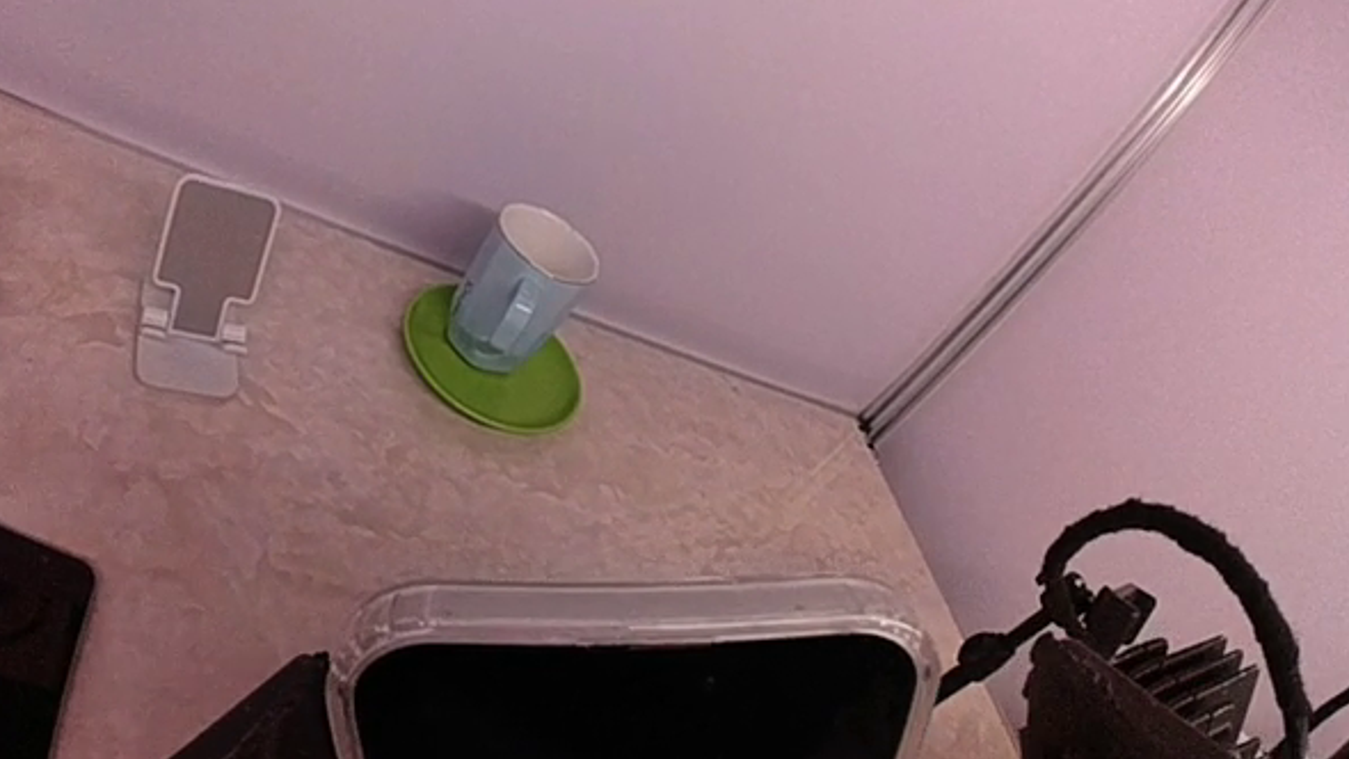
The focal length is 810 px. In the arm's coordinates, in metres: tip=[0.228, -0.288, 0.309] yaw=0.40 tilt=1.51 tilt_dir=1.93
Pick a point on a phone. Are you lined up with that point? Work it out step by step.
Phone: at (17, 597)
Going straight down, the gripper lands at: (687, 702)
Gap right in the image ≈ -0.152 m
Gap up in the image ≈ 0.103 m
Image right, in the arm's axes = (cos(yaw), sin(yaw)) = (cos(0.40), sin(0.40)) = (0.921, 0.389)
Image up, in the arm's axes = (-sin(yaw), cos(yaw)) = (-0.389, 0.921)
Move = gap right × image right + gap up × image up = -0.152 × (0.921, 0.389) + 0.103 × (-0.389, 0.921) = (-0.180, 0.036) m
New position = tip + move = (0.228, -0.288) + (-0.180, 0.036) = (0.048, -0.252) m
Length of the move = √((-0.180)² + 0.036²) = 0.184 m
Lined up (within 0.02 m)? 0.184 ≥ 0.02, so no
